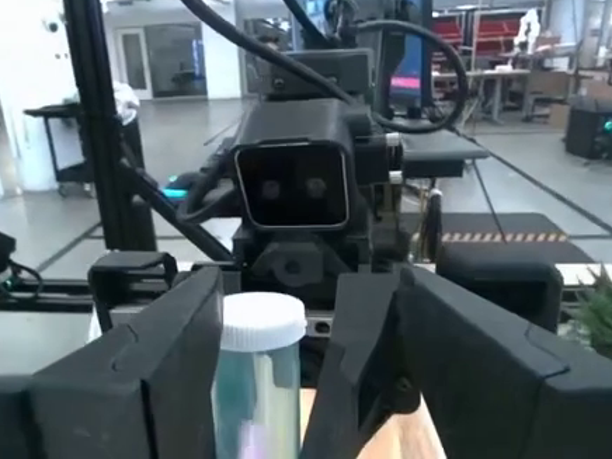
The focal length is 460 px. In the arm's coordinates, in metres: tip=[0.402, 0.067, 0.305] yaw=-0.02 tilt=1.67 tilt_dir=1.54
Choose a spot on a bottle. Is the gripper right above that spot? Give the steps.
Bottle: at (263, 361)
Spot straight below the gripper: (315, 321)
Gap right in the image: about -0.014 m
Gap up in the image: about -0.006 m
Image right, in the arm's axes = (cos(yaw), sin(yaw)) = (cos(-0.02), sin(-0.02)) = (1.000, -0.020)
Image up, in the arm's axes = (-sin(yaw), cos(yaw)) = (0.020, 1.000)
Move = gap right * image right + gap up * image up = -0.014 * (1.000, -0.020) + (-0.006) * (0.020, 1.000) = (-0.014, -0.006) m
Target = tip + move = (0.402, 0.067) + (-0.014, -0.006) = (0.388, 0.061) m
Distance to move = sqrt((-0.014)^2 + (-0.006)^2) = 0.015 m
Lined up (within 0.02 m)? 0.015 < 0.02, so yes
